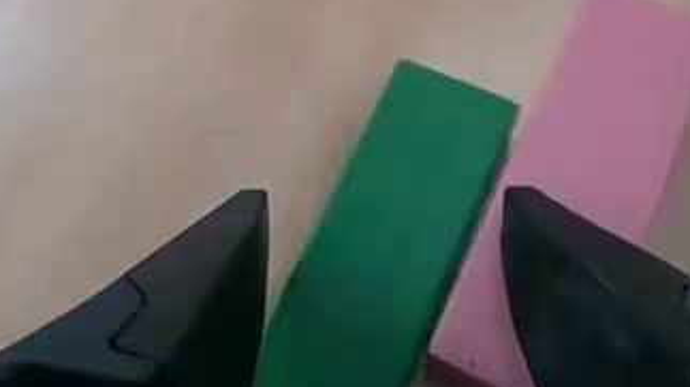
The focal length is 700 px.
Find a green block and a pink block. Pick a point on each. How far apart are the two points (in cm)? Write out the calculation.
Green block: pixel (377, 257), depth ≈ 11.2 cm
Pink block: pixel (579, 189), depth ≈ 10.8 cm
Offset in the image plane ≈ 3.4 cm
Depth offset = 11.2 − 10.8 = 0.4 cm
Distance = √(offset in the image plane² + depth offset²) = √(3.4² + 0.4²) = 3.4 cm
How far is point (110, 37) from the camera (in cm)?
14.7
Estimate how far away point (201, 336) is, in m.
0.067
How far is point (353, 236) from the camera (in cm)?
11.4
